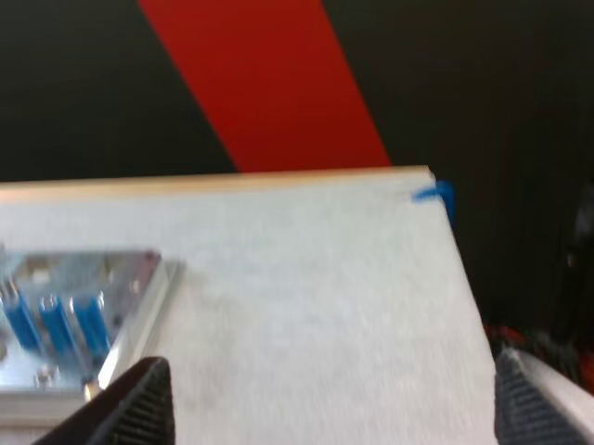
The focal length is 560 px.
> depth from camera for the spot at (420,425)
18.5 inches.
> What's the distance between the spot at (436,199) and the spot at (284,242)?
8.5 inches.
> How long would a straight line from the spot at (61,54) to the spot at (468,413) be?
36.2 inches.
> Please determine how far apart the spot at (277,291) and the spot at (420,425) are.
8.3 inches.
